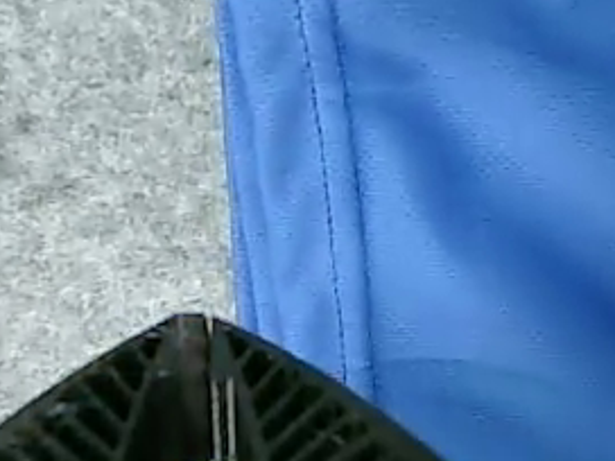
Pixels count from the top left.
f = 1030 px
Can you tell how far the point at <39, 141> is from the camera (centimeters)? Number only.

19.2

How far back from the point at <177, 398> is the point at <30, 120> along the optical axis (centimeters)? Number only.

7.0

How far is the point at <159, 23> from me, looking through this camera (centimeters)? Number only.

18.4

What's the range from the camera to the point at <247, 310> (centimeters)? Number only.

20.6

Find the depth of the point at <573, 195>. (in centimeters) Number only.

19.9

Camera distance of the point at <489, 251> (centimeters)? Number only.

20.4

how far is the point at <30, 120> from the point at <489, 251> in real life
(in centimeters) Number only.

9.2

